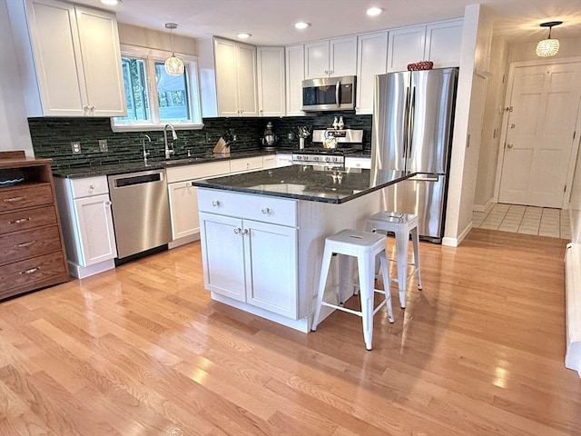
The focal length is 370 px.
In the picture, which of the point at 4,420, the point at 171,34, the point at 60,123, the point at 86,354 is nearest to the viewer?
the point at 4,420

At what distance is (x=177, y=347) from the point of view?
2.19 m

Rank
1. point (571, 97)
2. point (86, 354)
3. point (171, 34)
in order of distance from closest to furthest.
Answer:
1. point (86, 354)
2. point (171, 34)
3. point (571, 97)

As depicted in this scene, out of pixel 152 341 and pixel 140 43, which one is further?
pixel 140 43

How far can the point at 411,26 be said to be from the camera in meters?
3.92

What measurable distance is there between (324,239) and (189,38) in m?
3.29

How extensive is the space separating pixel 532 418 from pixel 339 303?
4.10ft

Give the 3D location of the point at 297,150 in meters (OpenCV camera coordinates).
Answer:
(0.09, -0.89, 4.90)

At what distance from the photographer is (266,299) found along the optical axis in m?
2.38

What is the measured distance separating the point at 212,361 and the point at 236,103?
137 inches

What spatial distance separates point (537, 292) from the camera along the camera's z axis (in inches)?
112

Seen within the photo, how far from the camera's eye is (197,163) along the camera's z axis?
13.1 ft

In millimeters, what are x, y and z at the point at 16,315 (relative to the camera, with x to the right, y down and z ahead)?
(-1911, 681, 2602)

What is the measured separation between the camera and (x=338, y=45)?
4465 millimetres

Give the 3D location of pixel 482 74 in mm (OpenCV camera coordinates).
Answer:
(1929, -1446, 3744)

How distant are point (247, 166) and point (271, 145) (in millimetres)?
1010

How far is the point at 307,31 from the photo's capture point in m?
4.12

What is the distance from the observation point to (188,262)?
140 inches

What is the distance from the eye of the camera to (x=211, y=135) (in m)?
4.81

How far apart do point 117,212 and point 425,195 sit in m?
3.02

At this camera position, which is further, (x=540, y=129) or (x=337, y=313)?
(x=540, y=129)

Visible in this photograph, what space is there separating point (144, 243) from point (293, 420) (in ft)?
8.32
